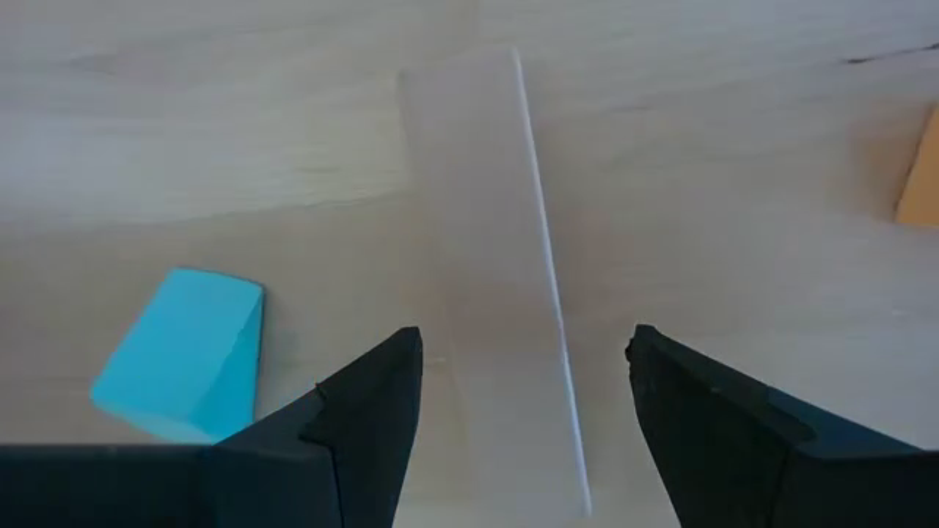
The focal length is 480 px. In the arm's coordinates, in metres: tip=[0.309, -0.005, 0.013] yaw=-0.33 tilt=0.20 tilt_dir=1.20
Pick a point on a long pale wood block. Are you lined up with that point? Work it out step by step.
Long pale wood block: pixel (484, 220)
Where the gripper would land: (509, 323)
Gap right in the picture: about -0.007 m
Gap up in the picture: about 0.028 m
Picture right, in the arm's axes = (cos(yaw), sin(yaw)) = (cos(-0.33), sin(-0.33)) = (0.946, -0.324)
Picture up, in the arm's axes = (-sin(yaw), cos(yaw)) = (0.324, 0.946)
Move = gap right * picture right + gap up * picture up = -0.007 * (0.946, -0.324) + 0.028 * (0.324, 0.946) = (0.002, 0.029) m
New position = tip + move = (0.309, -0.005) + (0.002, 0.029) = (0.311, 0.024) m
Distance to move = sqrt(0.002^2 + 0.029^2) = 0.029 m
Lined up (within 0.02 m)? 0.029 >= 0.02, so no
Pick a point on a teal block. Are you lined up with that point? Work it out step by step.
Teal block: pixel (184, 352)
Where the gripper would land: (509, 323)
Gap right in the picture: about -0.090 m
Gap up in the picture: about -0.008 m
Picture right, in the arm's axes = (cos(yaw), sin(yaw)) = (cos(-0.33), sin(-0.33)) = (0.946, -0.324)
Picture up, in the arm's axes = (-sin(yaw), cos(yaw)) = (0.324, 0.946)
Move = gap right * picture right + gap up * picture up = -0.090 * (0.946, -0.324) + (-0.008) * (0.324, 0.946) = (-0.088, 0.022) m
New position = tip + move = (0.309, -0.005) + (-0.088, 0.022) = (0.221, 0.017) m
Distance to move = sqrt((-0.088)^2 + 0.022^2) = 0.091 m
Lined up (within 0.02 m)? 0.091 >= 0.02, so no
